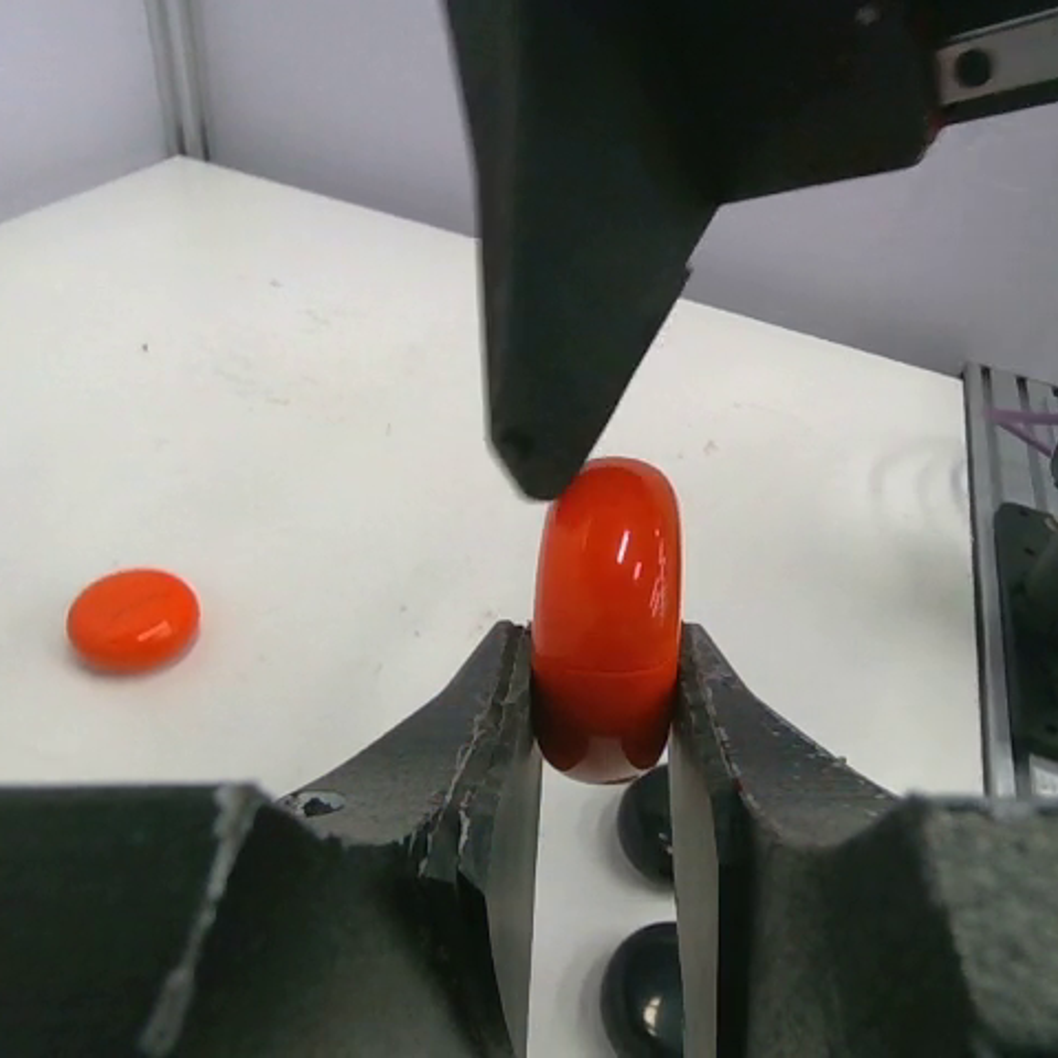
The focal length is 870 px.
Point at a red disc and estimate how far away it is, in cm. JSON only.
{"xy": [609, 560], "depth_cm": 11.5}
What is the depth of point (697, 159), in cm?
14.7
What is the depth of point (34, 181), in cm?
65.0
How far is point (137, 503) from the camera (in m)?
0.42
